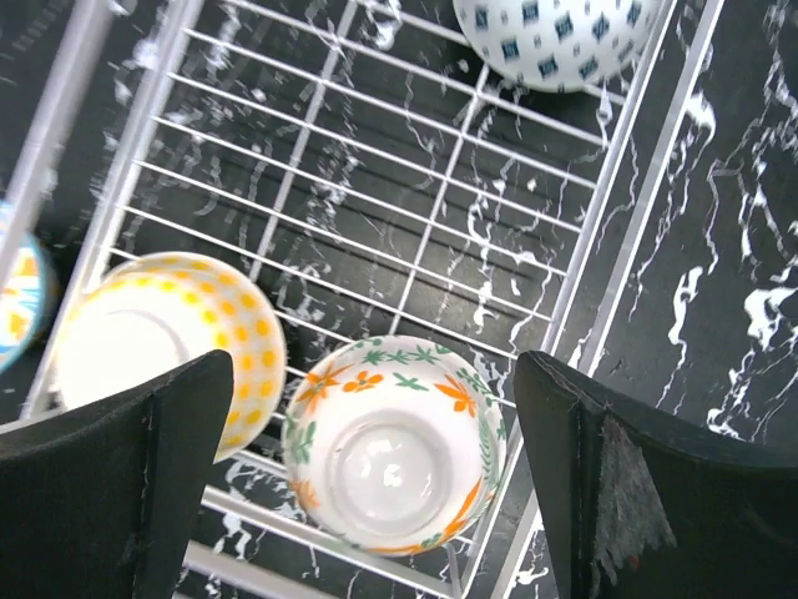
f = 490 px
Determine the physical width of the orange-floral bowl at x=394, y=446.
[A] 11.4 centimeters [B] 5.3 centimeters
[A] 11.4 centimeters
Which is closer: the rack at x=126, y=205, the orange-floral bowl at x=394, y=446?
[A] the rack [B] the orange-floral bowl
[B] the orange-floral bowl
